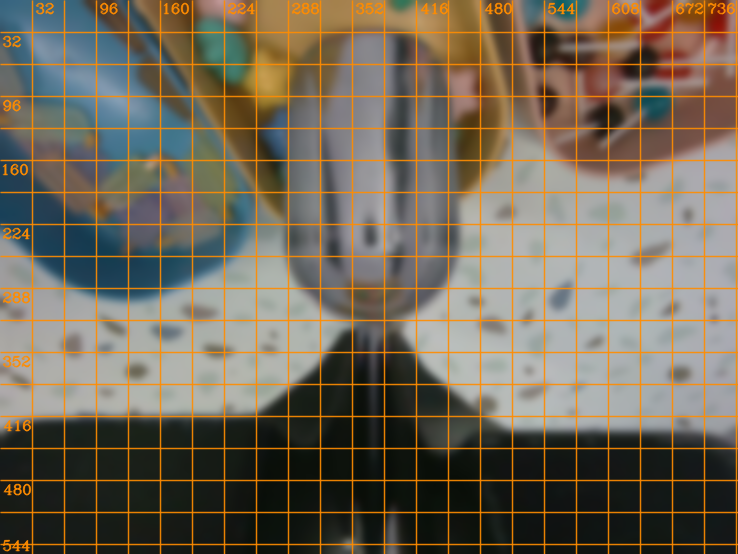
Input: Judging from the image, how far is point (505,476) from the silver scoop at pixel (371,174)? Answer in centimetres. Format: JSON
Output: {"estimate_cm": 10}
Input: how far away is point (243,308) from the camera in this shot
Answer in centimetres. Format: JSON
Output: {"estimate_cm": 26}
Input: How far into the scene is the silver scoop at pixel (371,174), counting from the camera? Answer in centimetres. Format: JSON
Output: {"estimate_cm": 12}
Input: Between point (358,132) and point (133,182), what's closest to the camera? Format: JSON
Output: {"estimate": "point (358,132)"}
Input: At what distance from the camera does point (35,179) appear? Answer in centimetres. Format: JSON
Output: {"estimate_cm": 20}
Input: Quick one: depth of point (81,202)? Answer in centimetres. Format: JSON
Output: {"estimate_cm": 21}
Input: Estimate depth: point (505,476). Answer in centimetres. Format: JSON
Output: {"estimate_cm": 3}
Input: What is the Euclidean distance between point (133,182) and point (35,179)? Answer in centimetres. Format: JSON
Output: {"estimate_cm": 4}
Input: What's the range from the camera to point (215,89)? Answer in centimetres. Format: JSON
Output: {"estimate_cm": 17}
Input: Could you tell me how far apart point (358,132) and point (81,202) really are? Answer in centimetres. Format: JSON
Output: {"estimate_cm": 16}
